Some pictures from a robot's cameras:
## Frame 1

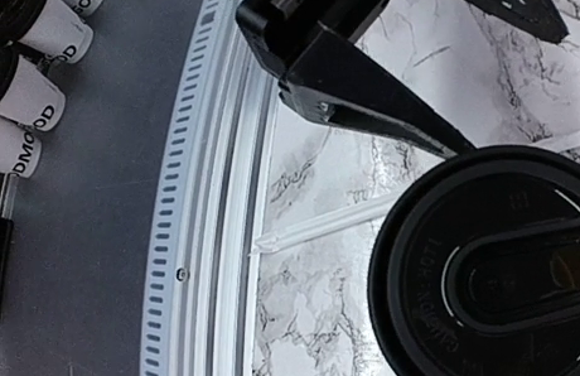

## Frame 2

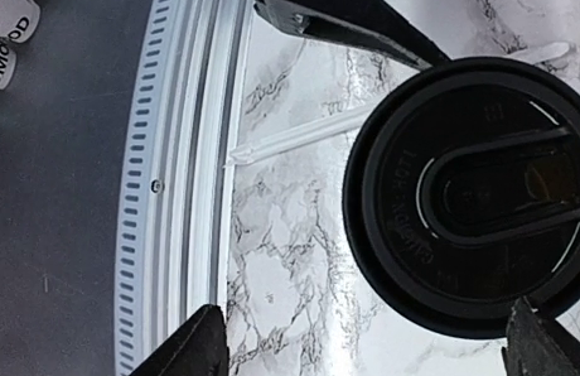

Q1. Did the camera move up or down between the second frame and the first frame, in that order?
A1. up

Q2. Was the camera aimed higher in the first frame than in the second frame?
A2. yes

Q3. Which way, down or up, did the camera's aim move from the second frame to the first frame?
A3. up

